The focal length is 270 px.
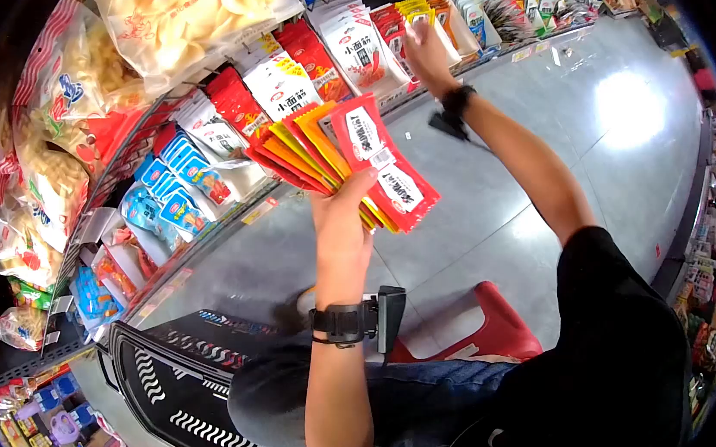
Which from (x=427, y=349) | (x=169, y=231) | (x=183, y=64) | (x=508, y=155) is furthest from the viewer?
(x=427, y=349)

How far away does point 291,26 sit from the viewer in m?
0.407

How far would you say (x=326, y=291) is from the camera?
0.788ft

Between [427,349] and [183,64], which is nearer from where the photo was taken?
[183,64]

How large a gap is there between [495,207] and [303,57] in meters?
0.638

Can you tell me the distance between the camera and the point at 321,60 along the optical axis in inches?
18.19

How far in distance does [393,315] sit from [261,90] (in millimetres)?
433

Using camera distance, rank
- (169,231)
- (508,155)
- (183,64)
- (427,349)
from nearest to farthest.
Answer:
1. (183,64)
2. (508,155)
3. (169,231)
4. (427,349)

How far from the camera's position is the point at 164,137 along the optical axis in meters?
0.416

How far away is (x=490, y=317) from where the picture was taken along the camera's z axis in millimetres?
536

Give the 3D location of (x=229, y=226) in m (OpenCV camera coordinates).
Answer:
(-0.308, 0.005, 0.585)

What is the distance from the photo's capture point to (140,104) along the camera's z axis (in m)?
0.195

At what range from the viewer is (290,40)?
16.65 inches

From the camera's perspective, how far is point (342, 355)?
227 mm

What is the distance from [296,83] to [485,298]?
2.192ft

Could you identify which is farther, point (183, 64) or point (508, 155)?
point (508, 155)

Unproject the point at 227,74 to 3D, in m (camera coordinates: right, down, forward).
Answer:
(-0.250, -0.298, 0.411)

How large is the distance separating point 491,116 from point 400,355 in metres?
0.545

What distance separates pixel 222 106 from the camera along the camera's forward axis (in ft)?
1.402

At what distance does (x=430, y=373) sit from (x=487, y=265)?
50.1cm

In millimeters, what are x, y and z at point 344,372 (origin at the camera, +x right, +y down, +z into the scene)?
(-12, 141, 222)

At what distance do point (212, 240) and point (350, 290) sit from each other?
48.8 cm
